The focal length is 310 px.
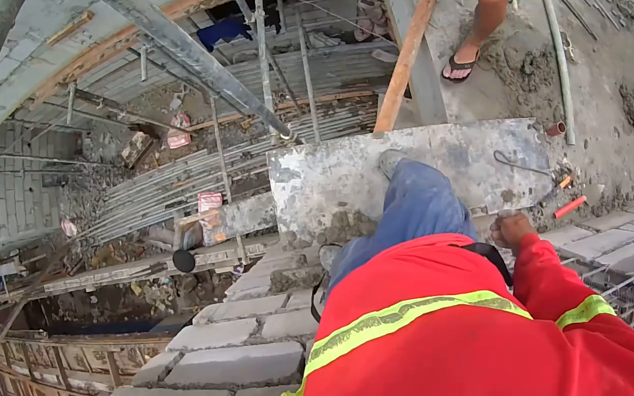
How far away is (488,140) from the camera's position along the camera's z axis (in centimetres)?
116.4

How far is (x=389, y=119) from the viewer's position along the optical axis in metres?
1.225

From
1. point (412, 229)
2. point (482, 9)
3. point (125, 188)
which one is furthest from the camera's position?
point (125, 188)

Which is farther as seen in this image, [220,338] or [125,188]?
[125,188]

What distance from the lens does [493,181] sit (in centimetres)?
116.3

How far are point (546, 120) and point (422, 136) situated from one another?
2.275ft

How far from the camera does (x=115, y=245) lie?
14.228 feet

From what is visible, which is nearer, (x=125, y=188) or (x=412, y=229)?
(x=412, y=229)

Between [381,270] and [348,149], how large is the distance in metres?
0.860

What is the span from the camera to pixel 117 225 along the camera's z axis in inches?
170.83

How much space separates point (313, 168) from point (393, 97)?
44.2 cm

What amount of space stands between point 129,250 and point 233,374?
4743mm

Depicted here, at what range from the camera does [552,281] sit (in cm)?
31.9

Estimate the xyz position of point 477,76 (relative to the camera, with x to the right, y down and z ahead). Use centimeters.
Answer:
(75.1, -60.2, 126.2)

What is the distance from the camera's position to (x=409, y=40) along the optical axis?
120.0 cm

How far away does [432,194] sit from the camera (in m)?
0.565

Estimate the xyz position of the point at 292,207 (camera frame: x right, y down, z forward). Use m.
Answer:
(-0.097, 0.038, 1.214)

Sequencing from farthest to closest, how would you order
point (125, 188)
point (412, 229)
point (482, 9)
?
point (125, 188) → point (482, 9) → point (412, 229)

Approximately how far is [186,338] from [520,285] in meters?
1.028

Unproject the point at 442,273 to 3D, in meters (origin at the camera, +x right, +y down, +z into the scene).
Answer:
(0.153, 0.092, 0.349)

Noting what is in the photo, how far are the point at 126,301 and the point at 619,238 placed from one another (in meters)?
6.496

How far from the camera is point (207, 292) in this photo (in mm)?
5100
